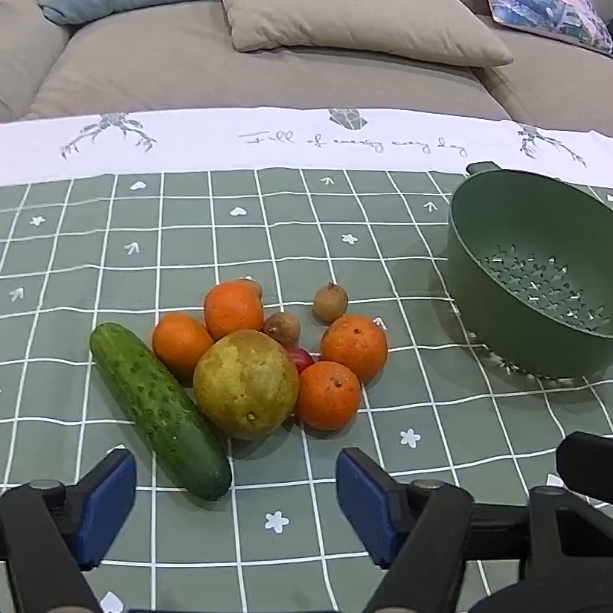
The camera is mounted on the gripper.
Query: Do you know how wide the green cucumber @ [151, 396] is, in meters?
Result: Roughly 0.04 m.
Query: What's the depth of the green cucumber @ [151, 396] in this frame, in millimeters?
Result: Roughly 325 mm from the viewpoint.
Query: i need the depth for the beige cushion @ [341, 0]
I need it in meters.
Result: Somewhere near 0.74 m.
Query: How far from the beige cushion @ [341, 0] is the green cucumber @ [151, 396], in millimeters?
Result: approx 726 mm
